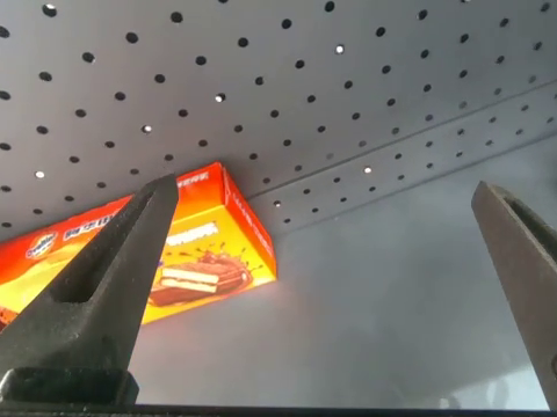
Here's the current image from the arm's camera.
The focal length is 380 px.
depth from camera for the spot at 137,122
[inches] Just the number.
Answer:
8.9
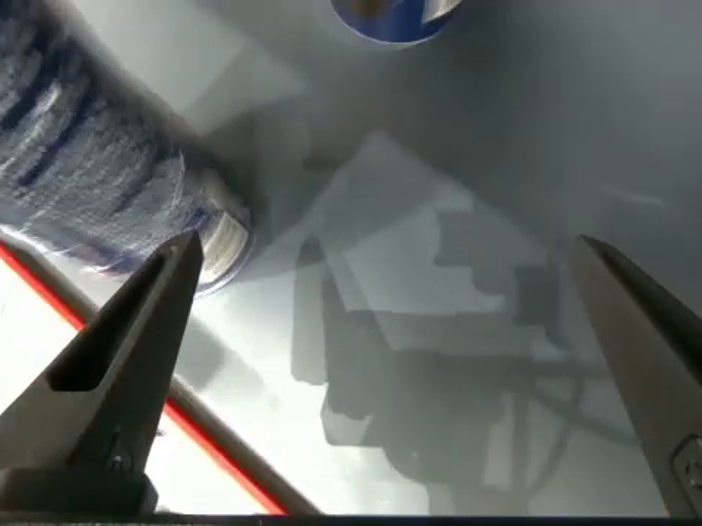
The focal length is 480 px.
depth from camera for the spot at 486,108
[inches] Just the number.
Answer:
9.2
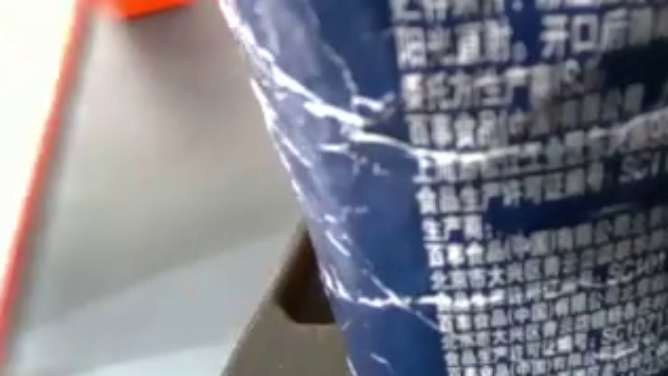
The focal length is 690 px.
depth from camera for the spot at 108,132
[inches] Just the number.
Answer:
13.4
